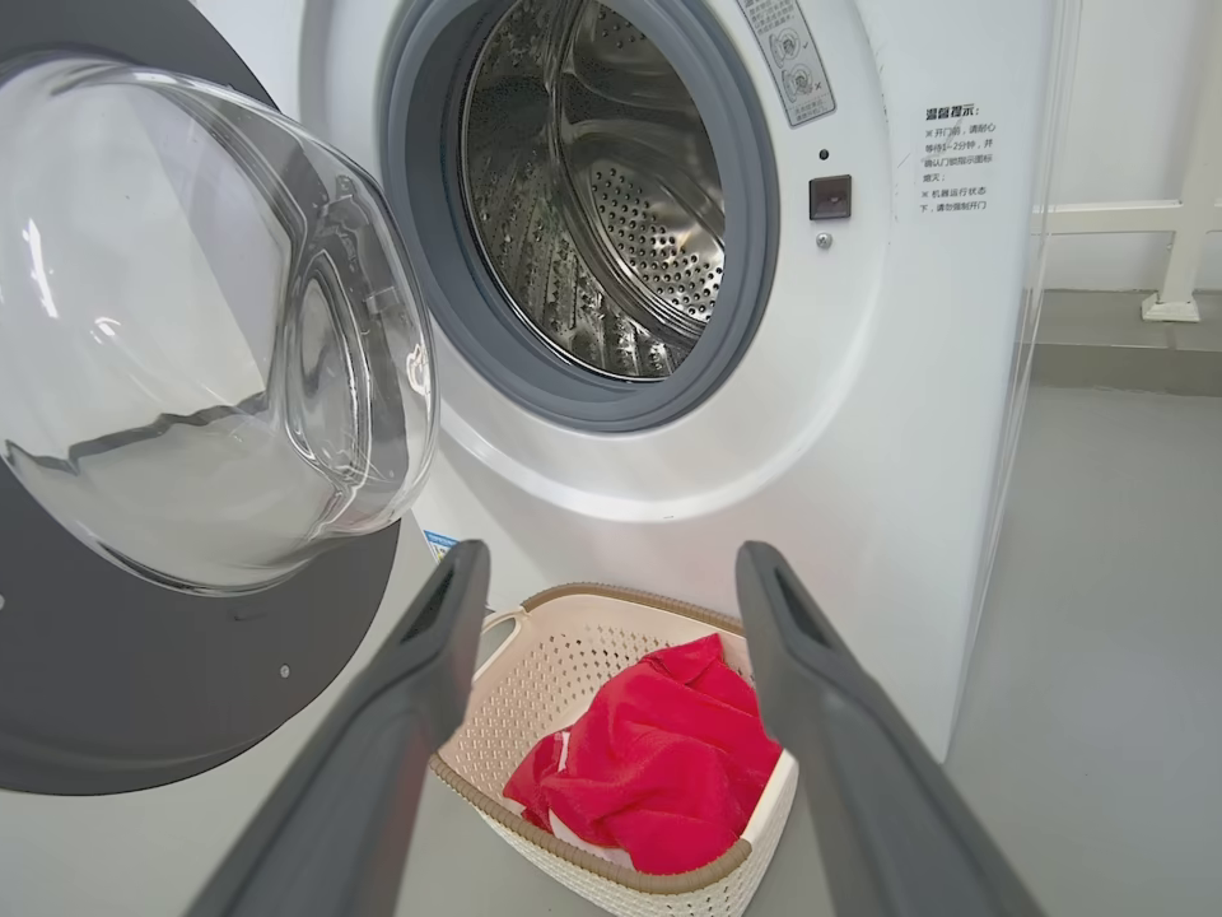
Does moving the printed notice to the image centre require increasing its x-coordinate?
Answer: No.
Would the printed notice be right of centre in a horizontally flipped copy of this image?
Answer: No.
